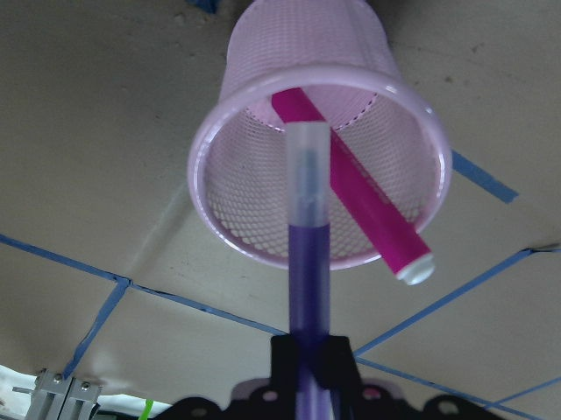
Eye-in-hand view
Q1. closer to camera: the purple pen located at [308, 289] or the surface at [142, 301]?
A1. the purple pen located at [308, 289]

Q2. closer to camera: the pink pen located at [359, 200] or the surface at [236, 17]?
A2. the pink pen located at [359, 200]

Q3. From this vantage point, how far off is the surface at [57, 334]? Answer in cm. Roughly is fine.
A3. 41 cm

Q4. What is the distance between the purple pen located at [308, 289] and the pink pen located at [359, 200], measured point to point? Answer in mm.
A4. 38 mm

